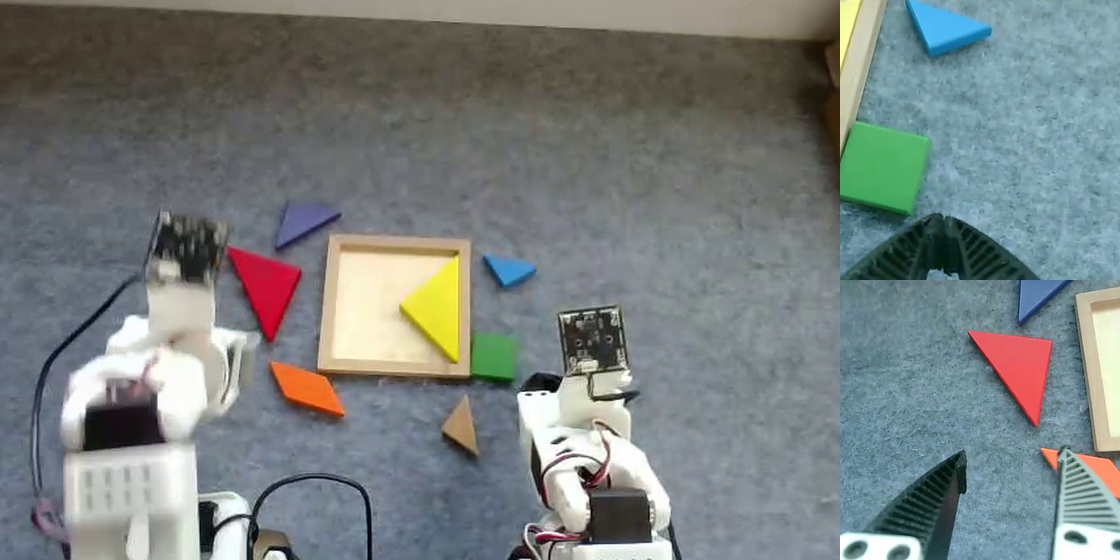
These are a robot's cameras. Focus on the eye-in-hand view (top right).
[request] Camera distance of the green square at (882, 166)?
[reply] The green square at (882, 166) sits about 15.1 cm away.
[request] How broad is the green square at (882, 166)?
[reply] My estimate is 3.7 cm.
